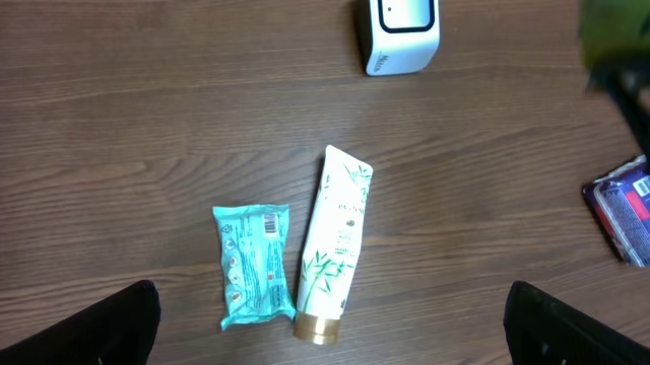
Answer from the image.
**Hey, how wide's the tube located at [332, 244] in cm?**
6.1 cm

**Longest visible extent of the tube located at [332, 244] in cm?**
20.3 cm

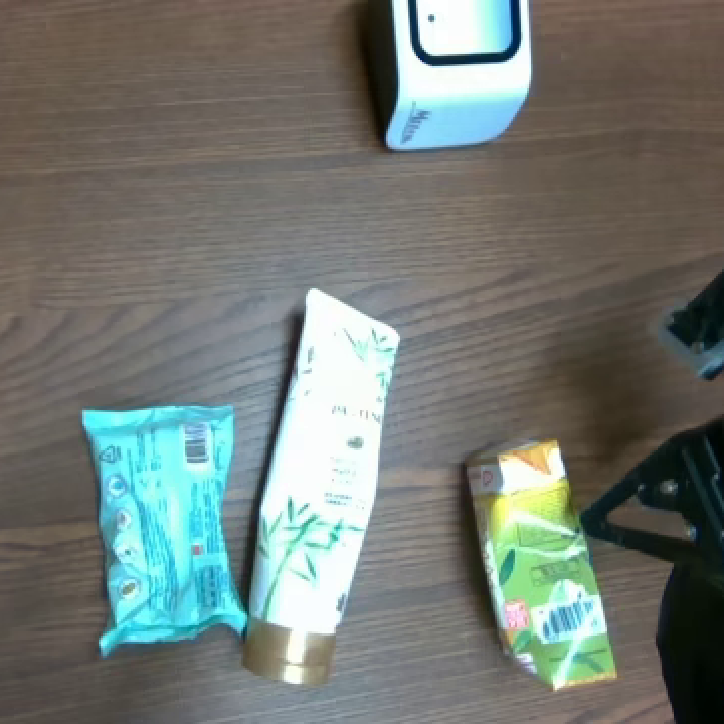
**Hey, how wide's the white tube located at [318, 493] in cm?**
6.1 cm

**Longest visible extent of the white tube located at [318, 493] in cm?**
20.8 cm

